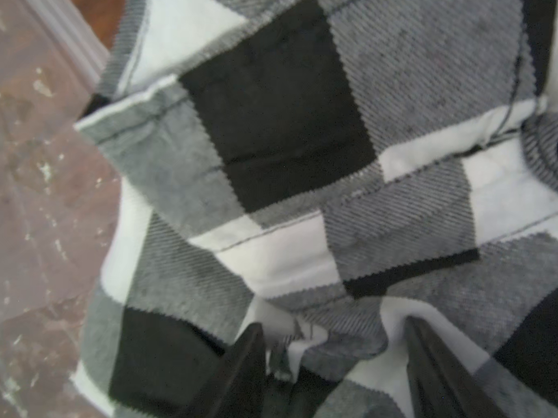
With the gripper as reference, the black-and-white checked shirt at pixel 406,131 sits to the right.
In this camera frame, the fingers aim at the black-and-white checked shirt once they move up.
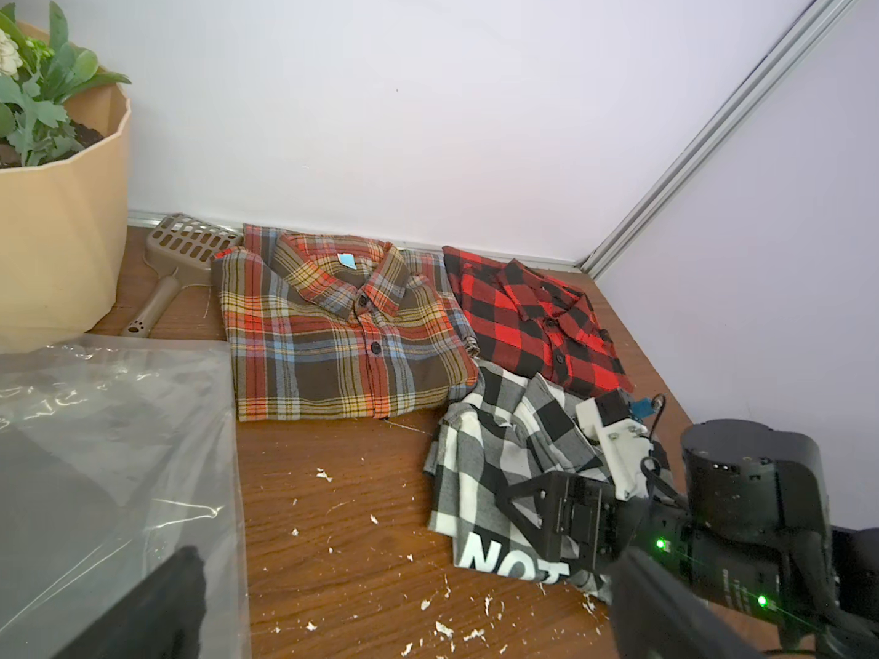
With the gripper as reference, the shirt at pixel 347,339 sits to the left.
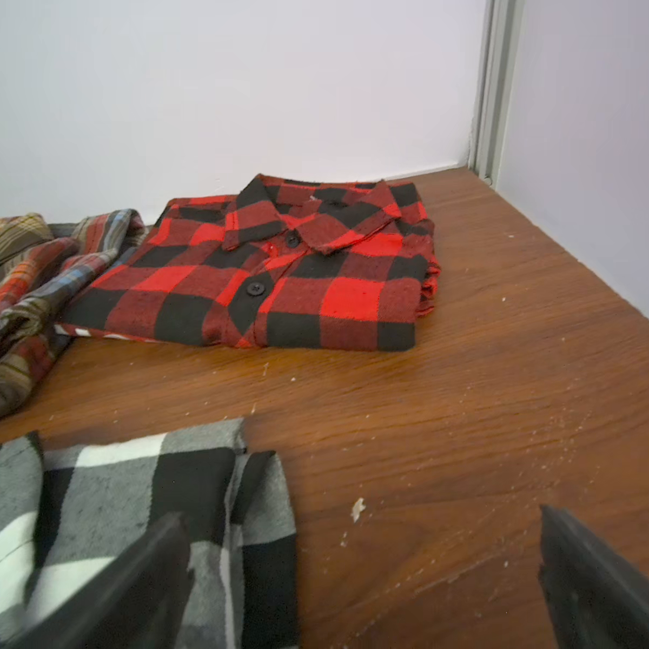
With the gripper as reference, the shirt at pixel 287,264 sits to the left.
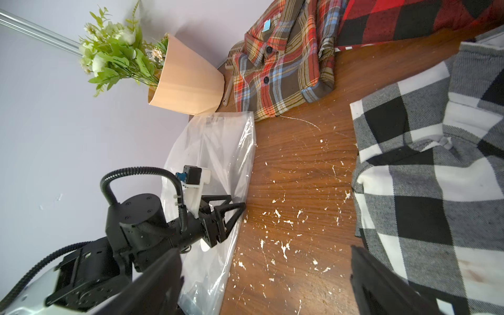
With the gripper as reference, the shirt at pixel 284,75 sits to the right.
